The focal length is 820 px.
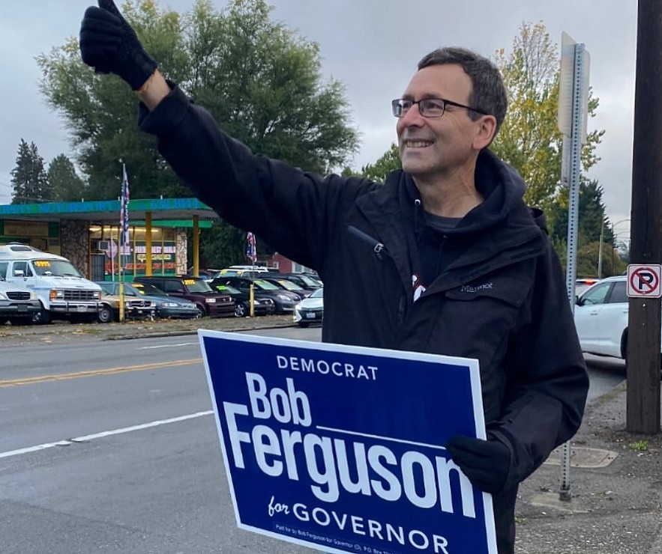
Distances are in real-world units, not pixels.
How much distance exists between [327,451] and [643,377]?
6862 millimetres

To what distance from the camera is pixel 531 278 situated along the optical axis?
7.34 ft

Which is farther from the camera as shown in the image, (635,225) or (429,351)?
(635,225)

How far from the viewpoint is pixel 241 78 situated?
48562 millimetres

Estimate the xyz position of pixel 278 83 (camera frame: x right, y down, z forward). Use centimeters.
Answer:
(-310, -1144, 4856)

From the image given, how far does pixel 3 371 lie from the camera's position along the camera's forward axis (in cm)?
1305

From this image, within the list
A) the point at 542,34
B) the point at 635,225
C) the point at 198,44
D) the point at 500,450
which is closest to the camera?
the point at 500,450

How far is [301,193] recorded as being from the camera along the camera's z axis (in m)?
2.37

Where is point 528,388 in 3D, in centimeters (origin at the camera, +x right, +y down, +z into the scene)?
(55, 31, 230)

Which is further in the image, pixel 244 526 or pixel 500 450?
pixel 244 526

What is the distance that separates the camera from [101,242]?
43906 mm

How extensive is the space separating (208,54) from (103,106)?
6942 mm

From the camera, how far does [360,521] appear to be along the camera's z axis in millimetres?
2219

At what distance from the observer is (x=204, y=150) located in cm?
218

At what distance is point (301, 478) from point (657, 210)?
22.2ft

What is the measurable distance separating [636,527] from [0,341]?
1692cm

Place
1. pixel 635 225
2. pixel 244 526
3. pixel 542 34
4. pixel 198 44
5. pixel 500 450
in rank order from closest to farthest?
1. pixel 500 450
2. pixel 244 526
3. pixel 635 225
4. pixel 542 34
5. pixel 198 44

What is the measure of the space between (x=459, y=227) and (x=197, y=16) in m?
49.8

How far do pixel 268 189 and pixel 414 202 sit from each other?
417mm

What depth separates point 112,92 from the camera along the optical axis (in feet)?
155

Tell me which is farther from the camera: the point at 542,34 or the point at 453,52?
the point at 542,34

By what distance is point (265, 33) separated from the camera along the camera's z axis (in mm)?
49000

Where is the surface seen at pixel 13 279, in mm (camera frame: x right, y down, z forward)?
(-9379, 77, 24266)
